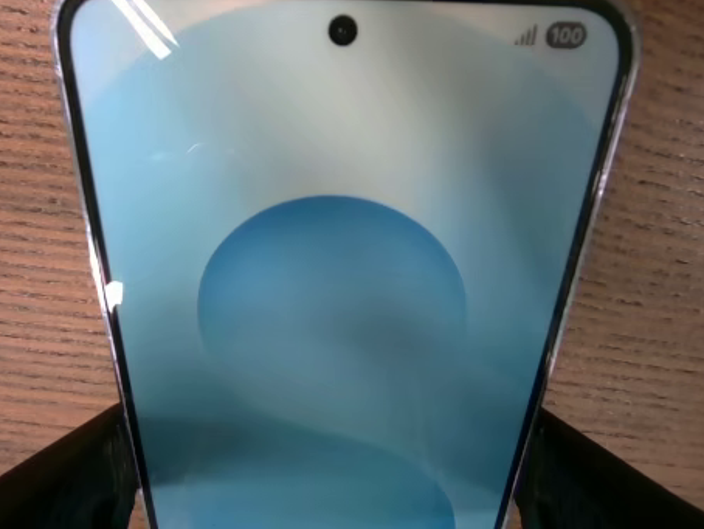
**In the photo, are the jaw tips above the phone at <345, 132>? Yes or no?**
no

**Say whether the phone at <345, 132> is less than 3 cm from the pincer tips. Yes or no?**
no

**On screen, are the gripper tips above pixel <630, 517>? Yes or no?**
yes

